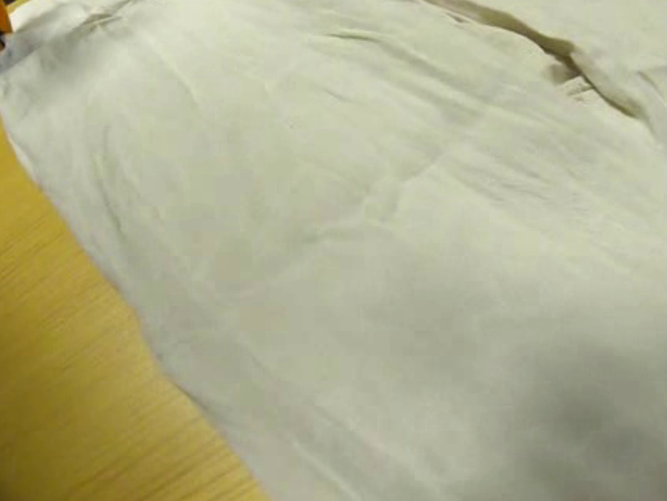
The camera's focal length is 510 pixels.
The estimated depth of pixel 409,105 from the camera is 22.0 cm.
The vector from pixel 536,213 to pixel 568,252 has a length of 2.2 cm.
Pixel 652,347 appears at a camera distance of 14.7 cm.
